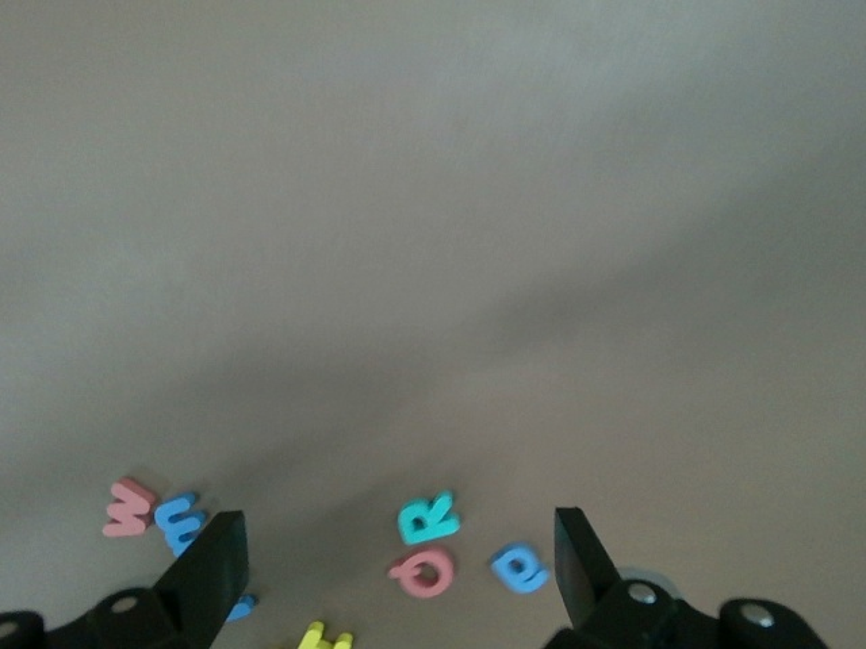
**Question:** Edge to edge, how wide is the round blue lowercase letter (millimeters)? No need to be exact.
**Answer:** Approximately 27 mm.

**Question:** what is distance of the round blue lowercase letter to the camera
In millimeters, please. No need to be exact.
**Answer:** Approximately 328 mm.

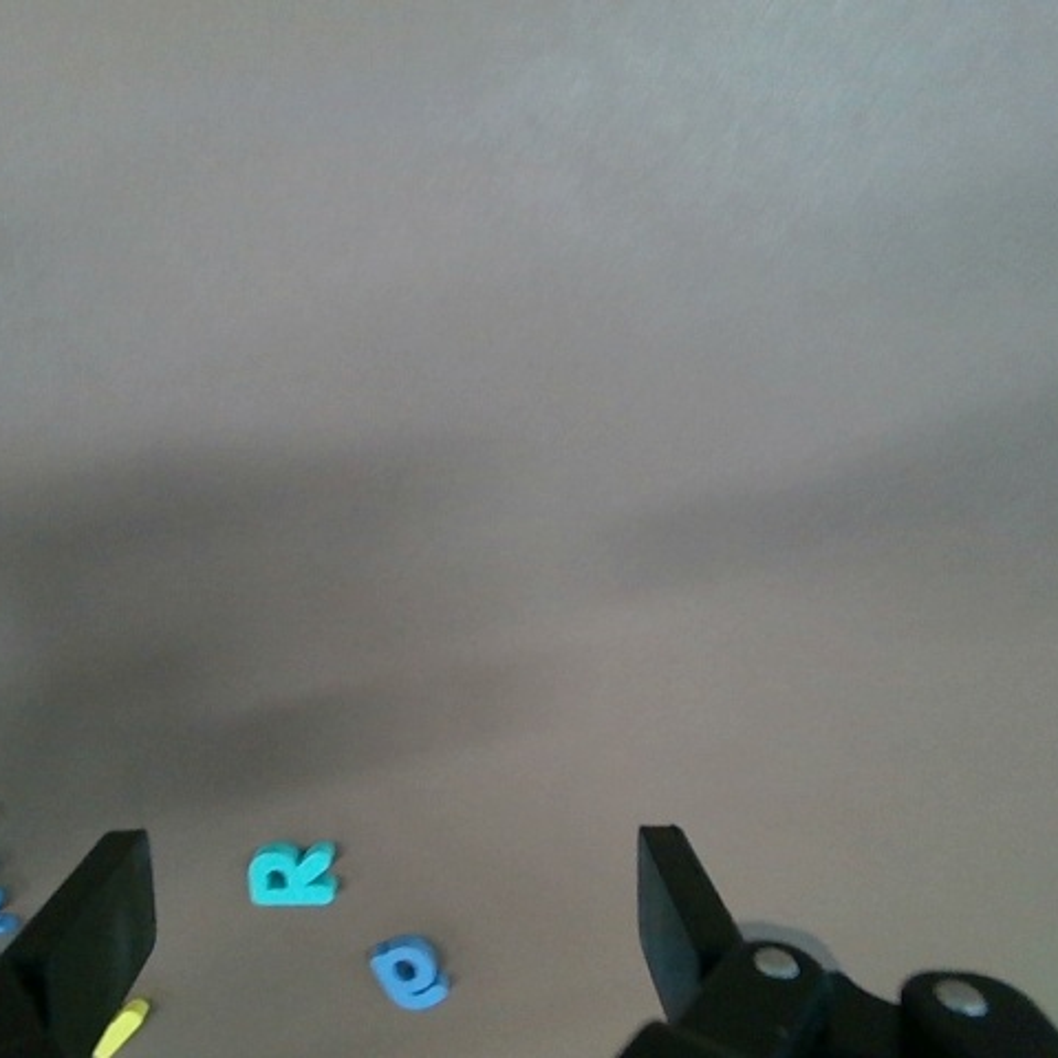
**Question:** Edge to edge, how wide is the blue round letter (millimeters)? No need to be exact.
**Answer:** Approximately 27 mm.

**Question:** what is distance of the blue round letter to the camera
In millimeters, please. No need to be exact.
**Answer:** Approximately 363 mm.

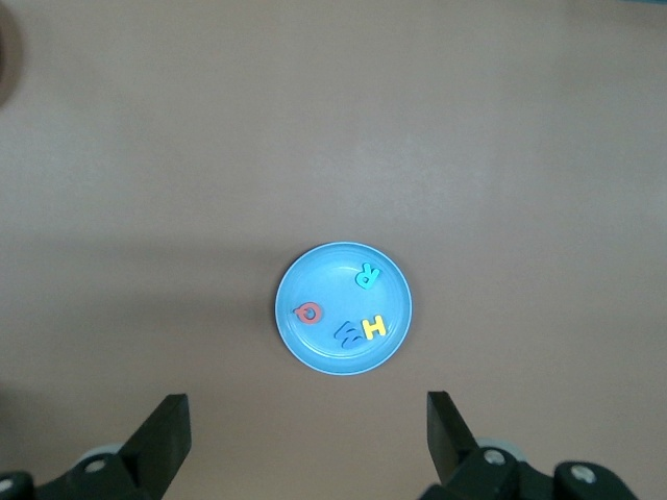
**Question:** Edge to edge, how wide is the blue plate (millimeters)? No need to be exact.
**Answer:** Approximately 198 mm.

**Question:** what is distance of the blue plate to the camera
In millimeters, please. No need to be exact.
**Answer:** Approximately 596 mm.

